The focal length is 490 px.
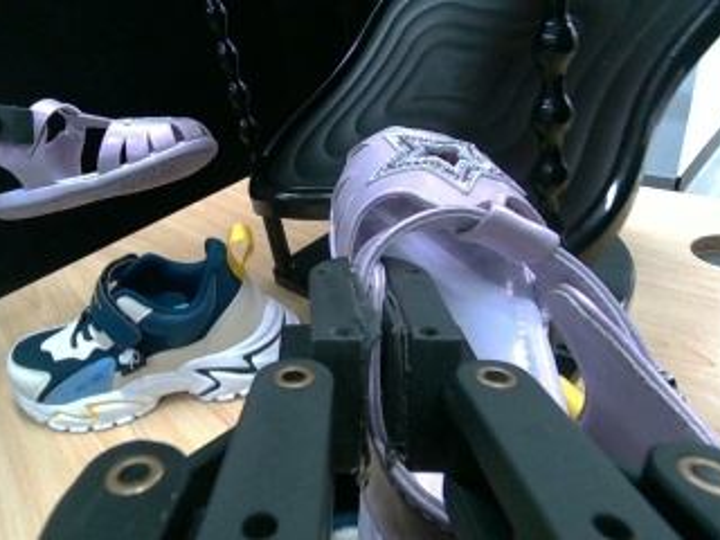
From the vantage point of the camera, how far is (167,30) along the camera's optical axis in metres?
1.141

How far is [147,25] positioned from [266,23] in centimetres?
34.5

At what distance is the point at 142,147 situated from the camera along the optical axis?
33.7 cm

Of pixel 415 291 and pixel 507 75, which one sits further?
pixel 507 75

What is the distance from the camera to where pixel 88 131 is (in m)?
0.353

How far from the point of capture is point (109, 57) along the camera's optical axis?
3.498ft

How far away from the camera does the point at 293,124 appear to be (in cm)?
42.6

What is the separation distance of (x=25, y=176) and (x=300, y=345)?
0.346 metres

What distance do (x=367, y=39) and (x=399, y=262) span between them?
0.397m

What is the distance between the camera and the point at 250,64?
1329 millimetres

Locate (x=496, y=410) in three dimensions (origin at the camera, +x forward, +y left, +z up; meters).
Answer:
(0.065, -0.018, -0.018)

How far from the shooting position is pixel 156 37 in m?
1.128

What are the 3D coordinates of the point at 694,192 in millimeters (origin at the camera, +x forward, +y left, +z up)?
(1659, -1077, 251)

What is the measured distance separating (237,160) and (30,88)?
52.8 centimetres

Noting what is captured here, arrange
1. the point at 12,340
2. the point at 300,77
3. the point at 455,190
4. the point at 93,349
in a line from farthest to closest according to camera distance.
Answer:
the point at 300,77 → the point at 12,340 → the point at 93,349 → the point at 455,190

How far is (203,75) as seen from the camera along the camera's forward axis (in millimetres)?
1228

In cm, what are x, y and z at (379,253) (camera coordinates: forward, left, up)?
(11.7, -0.4, 0.4)

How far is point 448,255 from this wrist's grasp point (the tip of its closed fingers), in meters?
0.037

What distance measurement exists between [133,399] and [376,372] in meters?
0.301

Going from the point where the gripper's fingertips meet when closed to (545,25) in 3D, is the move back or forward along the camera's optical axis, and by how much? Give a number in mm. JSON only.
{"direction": "forward", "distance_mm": 79}

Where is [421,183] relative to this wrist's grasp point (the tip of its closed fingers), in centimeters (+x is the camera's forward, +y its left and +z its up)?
(2.1, -1.6, 3.2)

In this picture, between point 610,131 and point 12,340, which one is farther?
point 12,340

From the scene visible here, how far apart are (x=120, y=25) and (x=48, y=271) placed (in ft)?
2.052

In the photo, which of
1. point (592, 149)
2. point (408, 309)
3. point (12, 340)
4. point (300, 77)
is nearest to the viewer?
point (408, 309)

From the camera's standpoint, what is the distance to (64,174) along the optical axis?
0.349 metres

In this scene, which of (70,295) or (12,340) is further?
(70,295)

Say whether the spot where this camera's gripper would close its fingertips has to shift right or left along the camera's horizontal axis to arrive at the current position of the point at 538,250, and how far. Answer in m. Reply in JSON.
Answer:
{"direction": "right", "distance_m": 0.043}
